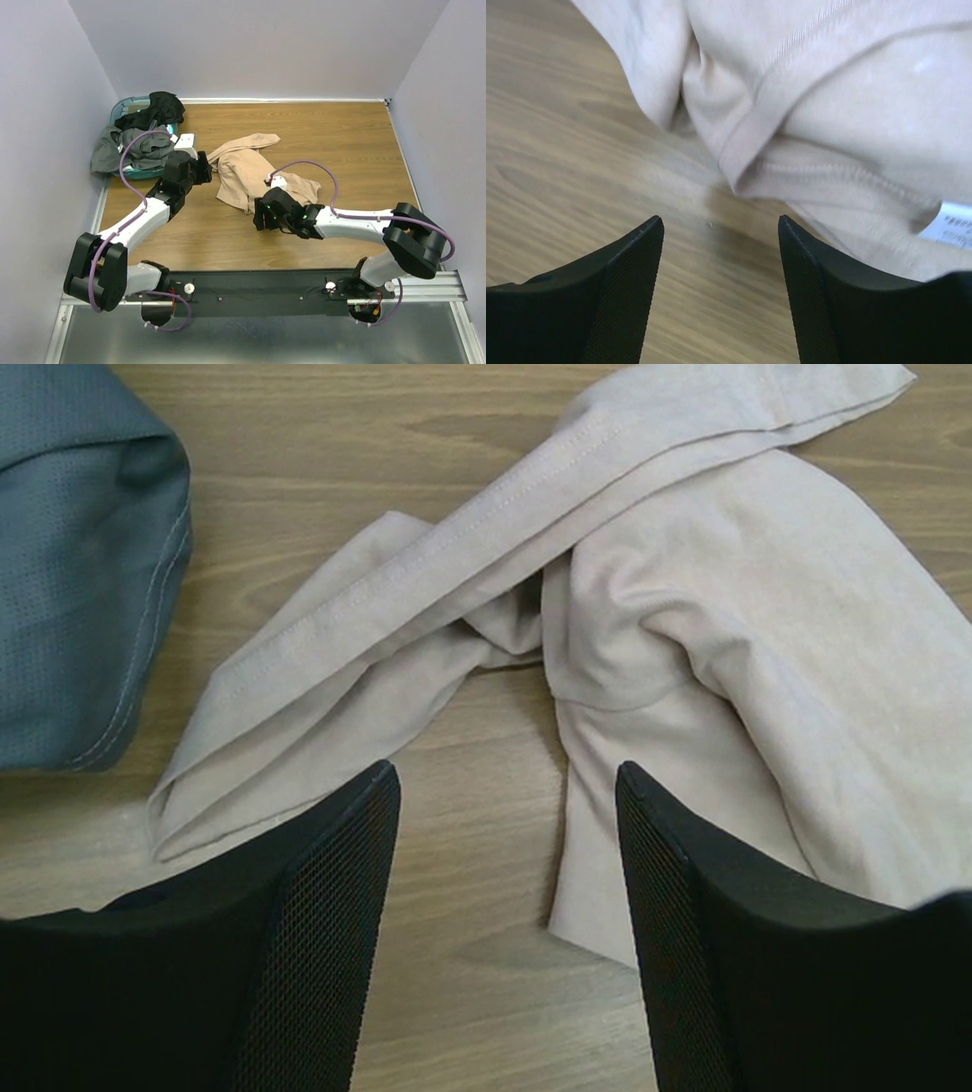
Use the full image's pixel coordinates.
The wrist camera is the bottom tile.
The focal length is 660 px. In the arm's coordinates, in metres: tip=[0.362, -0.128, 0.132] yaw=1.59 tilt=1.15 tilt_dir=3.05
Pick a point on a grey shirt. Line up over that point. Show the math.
Grey shirt: pixel (71, 537)
Where the gripper would land: (447, 818)
Error right in the picture ~ -0.109 m
Error up in the picture ~ 0.063 m
Picture right, in the arm's axes = (cos(yaw), sin(yaw)) = (cos(1.59), sin(1.59)) = (-0.019, 1.000)
Picture up, in the arm's axes = (-sin(yaw), cos(yaw)) = (-1.000, -0.019)
Move = error right * picture right + error up * picture up = -0.109 * (-0.019, 1.000) + 0.063 * (-1.000, -0.019) = (-0.061, -0.110) m
Goal = tip + move = (0.362, -0.128) + (-0.061, -0.110) = (0.301, -0.238) m
Length of the move = sqrt((-0.061)**2 + (-0.110)**2) = 0.126 m
Lined up already (within 0.02 m)? 0.126 >= 0.02, so no
